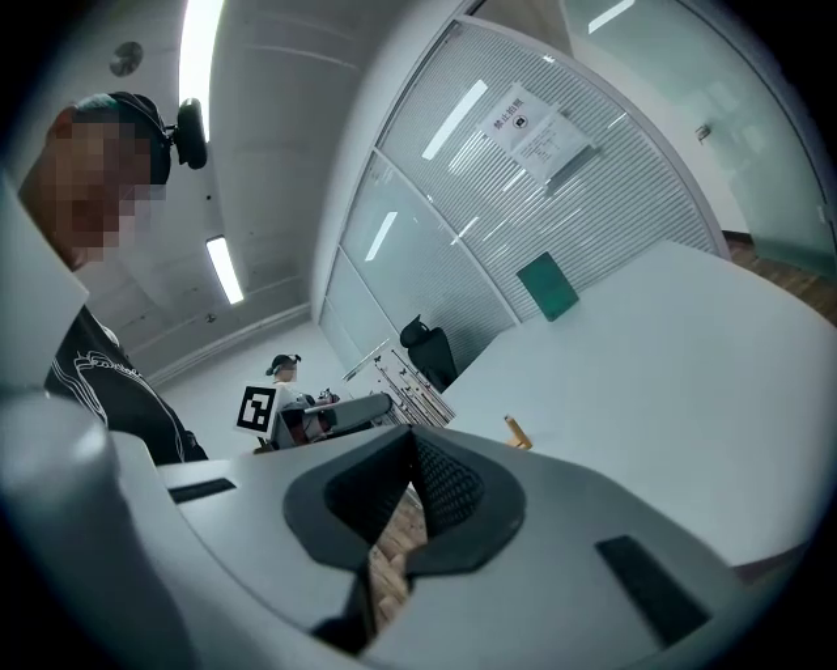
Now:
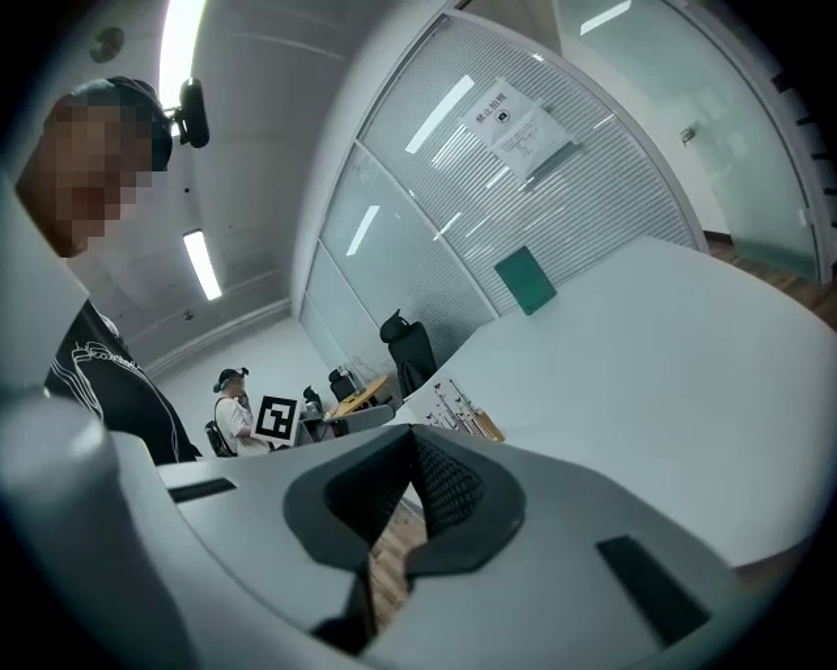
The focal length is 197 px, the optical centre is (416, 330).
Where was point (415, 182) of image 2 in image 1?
[432, 187]
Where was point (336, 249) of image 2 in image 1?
[356, 254]
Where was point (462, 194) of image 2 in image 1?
[479, 198]
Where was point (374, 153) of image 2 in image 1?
[392, 160]
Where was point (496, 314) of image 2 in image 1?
[517, 320]
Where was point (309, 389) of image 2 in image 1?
[327, 391]
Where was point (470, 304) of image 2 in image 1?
[490, 309]
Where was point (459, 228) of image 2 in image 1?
[477, 231]
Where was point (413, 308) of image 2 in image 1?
[434, 313]
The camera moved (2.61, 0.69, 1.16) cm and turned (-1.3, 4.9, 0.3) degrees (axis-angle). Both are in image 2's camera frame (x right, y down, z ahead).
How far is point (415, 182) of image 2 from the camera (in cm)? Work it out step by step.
In image 1: (432, 187)
Lens distortion: too large to triangulate
Estimated depth ~ 108.3 cm
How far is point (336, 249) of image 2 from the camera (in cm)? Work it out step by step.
In image 1: (356, 254)
Lens distortion: small
Without the rotation = (356, 254) rotated by (1.3, -4.9, -0.3) degrees = (336, 247)
Shift in y = 247 - 249 = -2 px, too small to triangulate
Estimated depth ~ 192.8 cm
